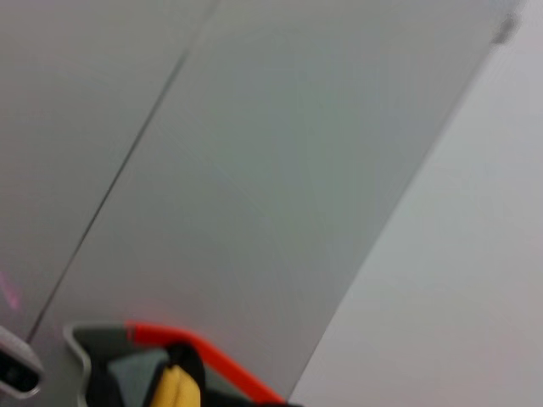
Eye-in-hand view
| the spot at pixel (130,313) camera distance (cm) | 71 |
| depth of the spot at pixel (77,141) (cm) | 62 |
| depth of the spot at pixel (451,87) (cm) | 79 |
